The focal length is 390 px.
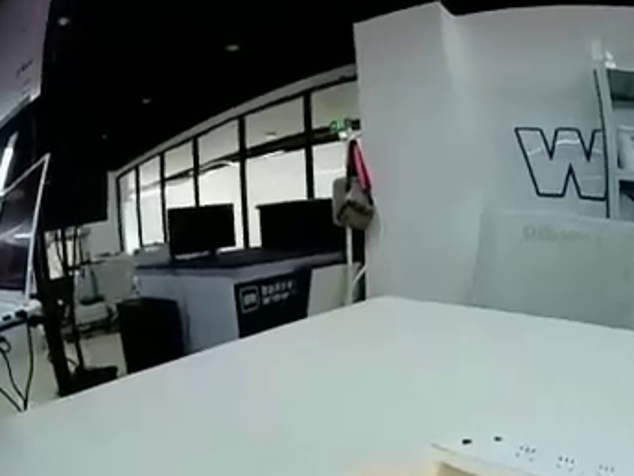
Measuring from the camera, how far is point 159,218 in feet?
16.955

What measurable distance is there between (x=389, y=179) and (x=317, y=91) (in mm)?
1694

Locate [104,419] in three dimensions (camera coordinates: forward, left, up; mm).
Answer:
(386, 266, -207)

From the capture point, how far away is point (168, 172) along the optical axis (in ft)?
17.158

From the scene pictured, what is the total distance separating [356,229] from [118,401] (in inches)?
89.60

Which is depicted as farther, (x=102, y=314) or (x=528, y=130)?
(x=102, y=314)

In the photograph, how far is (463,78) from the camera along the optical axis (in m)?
2.369

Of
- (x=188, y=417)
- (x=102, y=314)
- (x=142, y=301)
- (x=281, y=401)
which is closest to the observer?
(x=188, y=417)

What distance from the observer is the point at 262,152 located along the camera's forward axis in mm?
4237

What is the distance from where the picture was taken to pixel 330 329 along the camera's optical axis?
2.506ft

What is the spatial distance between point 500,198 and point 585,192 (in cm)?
57.3

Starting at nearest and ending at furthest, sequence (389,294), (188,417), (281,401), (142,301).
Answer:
(188,417) < (281,401) < (142,301) < (389,294)

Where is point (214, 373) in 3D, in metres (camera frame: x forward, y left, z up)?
(0.537, 0.154, -0.196)

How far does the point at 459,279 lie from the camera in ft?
7.815

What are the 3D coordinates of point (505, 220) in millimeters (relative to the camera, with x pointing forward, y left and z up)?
(938, -489, 68)

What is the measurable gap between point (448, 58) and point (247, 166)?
2648 millimetres

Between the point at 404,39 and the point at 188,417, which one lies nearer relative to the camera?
the point at 188,417

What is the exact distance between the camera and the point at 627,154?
142.7cm

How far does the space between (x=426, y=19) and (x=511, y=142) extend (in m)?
1.043

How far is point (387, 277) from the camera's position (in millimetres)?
2633

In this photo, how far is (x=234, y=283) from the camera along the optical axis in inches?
82.99

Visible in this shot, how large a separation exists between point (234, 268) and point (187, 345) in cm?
70.6

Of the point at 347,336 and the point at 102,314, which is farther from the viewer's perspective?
the point at 102,314
